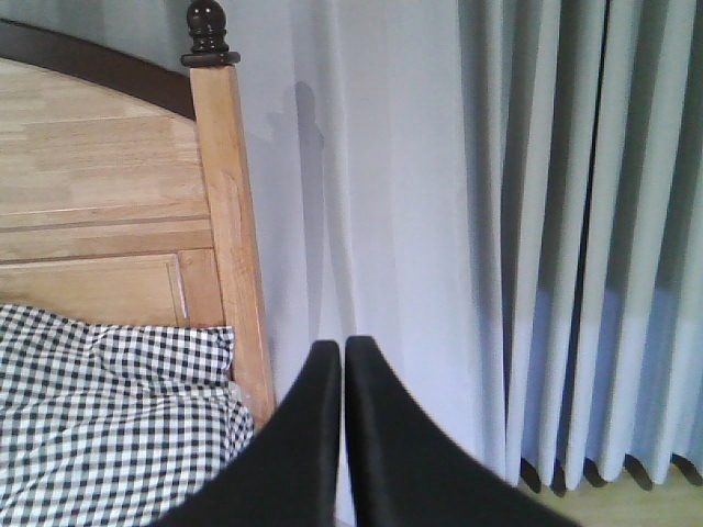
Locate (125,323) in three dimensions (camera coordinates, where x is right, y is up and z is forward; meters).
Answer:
(-0.381, -0.147, 0.975)

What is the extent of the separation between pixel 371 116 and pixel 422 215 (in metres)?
0.205

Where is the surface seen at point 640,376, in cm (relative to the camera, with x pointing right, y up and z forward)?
(70.4, -31.8, 129.5)

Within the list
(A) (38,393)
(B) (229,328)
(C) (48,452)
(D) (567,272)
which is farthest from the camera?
(D) (567,272)

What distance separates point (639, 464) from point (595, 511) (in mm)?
205

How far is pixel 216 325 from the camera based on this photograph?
3.204ft

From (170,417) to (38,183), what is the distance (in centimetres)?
44.0

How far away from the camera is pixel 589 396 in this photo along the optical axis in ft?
4.048

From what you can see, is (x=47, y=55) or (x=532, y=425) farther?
(x=532, y=425)

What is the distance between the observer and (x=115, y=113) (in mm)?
869

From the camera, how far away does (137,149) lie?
2.906 ft

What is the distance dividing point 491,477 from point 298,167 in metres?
0.983

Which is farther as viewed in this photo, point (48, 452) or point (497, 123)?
point (497, 123)

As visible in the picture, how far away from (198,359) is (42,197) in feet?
1.221

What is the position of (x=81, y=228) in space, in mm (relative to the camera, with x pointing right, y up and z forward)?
(-434, 19, 923)

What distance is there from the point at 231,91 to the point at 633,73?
2.596 feet

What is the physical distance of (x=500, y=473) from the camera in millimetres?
1296

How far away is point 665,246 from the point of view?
1203 mm

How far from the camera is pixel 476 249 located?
3.693 ft

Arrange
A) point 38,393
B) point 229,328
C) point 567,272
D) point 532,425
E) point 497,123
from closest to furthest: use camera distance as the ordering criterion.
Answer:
point 38,393 → point 229,328 → point 497,123 → point 567,272 → point 532,425

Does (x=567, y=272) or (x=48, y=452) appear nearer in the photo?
(x=48, y=452)

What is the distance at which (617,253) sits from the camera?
1.191 meters

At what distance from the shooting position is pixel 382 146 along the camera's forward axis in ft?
3.263
